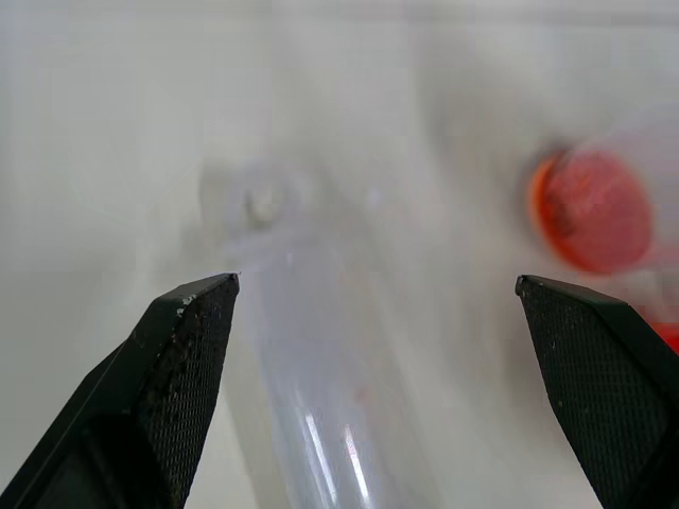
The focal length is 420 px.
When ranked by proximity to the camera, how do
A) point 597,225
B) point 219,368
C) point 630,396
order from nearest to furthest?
point 630,396
point 219,368
point 597,225

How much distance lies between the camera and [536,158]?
23.3 centimetres

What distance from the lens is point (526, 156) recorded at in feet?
0.760

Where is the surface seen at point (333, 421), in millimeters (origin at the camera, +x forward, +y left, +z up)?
(167, 3, -66)

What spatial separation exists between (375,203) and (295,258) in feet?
0.156

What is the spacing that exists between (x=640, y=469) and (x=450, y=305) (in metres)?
0.129

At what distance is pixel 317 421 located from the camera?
0.542 ft

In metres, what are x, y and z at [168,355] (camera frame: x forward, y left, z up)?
(0.065, 0.027, -0.016)

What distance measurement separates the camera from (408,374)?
17.8 cm

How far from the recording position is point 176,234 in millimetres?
165

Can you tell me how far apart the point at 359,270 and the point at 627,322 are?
12.2cm

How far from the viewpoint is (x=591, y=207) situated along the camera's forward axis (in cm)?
22.0

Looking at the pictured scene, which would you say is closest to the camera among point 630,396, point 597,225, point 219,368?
point 630,396

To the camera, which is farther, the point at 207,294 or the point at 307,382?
the point at 307,382

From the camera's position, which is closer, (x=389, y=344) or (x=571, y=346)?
(x=571, y=346)

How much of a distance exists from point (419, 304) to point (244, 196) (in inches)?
3.55

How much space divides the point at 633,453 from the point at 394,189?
0.153 meters

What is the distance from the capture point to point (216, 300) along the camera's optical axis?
0.092m

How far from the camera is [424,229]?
0.200m

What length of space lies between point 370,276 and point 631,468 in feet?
0.421

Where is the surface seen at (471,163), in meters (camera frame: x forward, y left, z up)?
(0.220, -0.069, 0.049)

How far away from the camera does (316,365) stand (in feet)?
0.558

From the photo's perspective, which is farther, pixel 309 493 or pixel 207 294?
pixel 309 493
